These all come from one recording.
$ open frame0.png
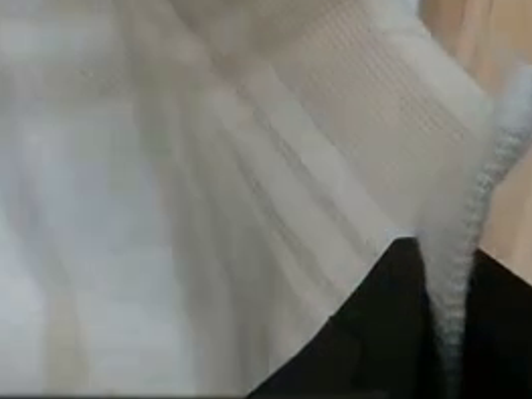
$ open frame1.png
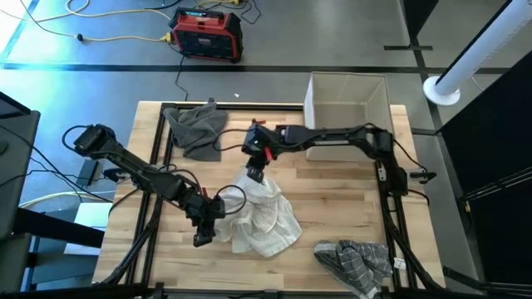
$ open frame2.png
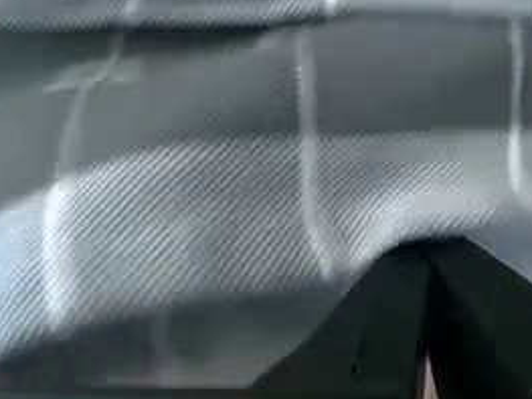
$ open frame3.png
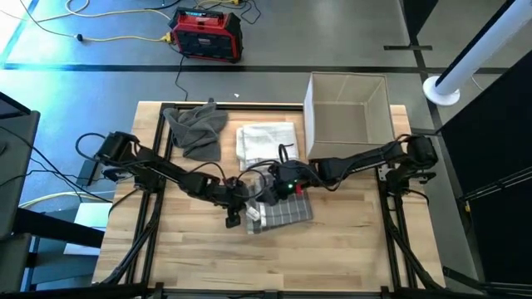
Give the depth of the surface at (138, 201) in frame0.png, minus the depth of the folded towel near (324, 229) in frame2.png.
8cm
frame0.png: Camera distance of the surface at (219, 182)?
18cm
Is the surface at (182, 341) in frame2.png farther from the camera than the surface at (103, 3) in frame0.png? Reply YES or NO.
NO
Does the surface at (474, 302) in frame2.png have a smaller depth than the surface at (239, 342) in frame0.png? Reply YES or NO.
YES
